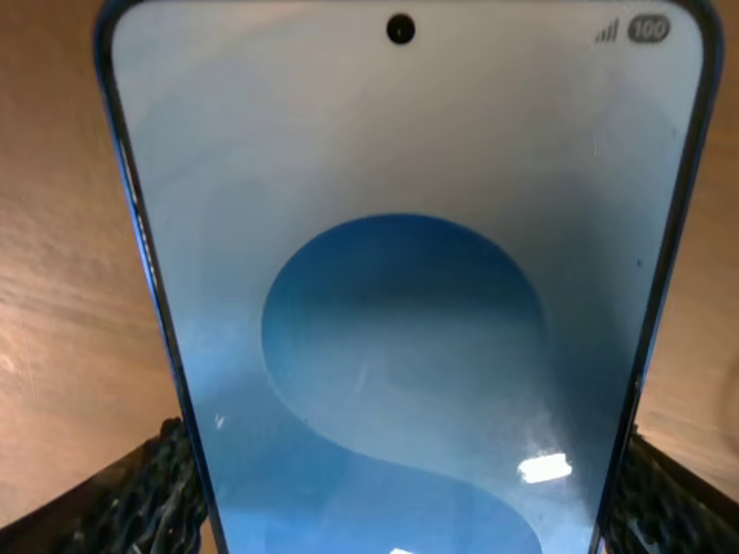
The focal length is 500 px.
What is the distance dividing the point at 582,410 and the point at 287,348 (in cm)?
5.0

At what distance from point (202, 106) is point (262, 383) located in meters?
0.043

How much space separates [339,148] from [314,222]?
11mm

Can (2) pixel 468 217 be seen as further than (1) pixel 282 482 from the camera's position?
No

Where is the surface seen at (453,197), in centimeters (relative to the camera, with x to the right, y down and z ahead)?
(1.2, -1.1, 6.9)

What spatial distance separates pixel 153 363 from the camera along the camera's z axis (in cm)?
25.0

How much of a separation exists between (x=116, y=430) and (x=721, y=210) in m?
0.311

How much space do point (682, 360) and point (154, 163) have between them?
0.257 metres

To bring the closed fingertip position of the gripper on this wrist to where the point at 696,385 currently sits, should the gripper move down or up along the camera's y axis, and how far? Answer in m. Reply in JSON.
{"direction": "down", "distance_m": 0.022}

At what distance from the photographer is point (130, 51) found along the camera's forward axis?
67 millimetres

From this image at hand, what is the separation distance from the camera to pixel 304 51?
0.211 feet

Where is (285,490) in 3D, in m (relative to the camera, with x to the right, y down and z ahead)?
(-0.015, 0.039, 0.093)

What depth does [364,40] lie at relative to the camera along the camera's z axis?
0.206ft

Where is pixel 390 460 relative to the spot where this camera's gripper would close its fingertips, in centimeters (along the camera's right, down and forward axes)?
(-0.4, -0.1, -0.6)

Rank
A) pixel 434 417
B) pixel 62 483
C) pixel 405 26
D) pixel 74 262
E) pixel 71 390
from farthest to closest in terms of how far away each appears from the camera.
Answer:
pixel 62 483, pixel 71 390, pixel 74 262, pixel 434 417, pixel 405 26

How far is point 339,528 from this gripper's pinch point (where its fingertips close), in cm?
2.0

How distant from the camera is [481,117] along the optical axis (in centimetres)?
6.4

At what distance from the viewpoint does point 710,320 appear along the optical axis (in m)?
0.229

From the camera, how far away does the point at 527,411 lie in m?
0.082

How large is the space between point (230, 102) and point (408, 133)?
0.024 m

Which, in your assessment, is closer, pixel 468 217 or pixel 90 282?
pixel 468 217

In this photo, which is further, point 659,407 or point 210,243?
point 659,407

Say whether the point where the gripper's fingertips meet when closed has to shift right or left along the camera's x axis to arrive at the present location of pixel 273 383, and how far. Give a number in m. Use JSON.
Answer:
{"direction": "left", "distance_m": 0.024}

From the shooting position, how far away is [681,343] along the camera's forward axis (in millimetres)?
235

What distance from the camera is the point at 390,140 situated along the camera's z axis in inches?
2.65

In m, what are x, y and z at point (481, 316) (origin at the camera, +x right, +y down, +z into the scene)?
(0.017, 0.006, 0.076)

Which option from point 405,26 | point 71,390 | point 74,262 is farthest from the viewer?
point 71,390
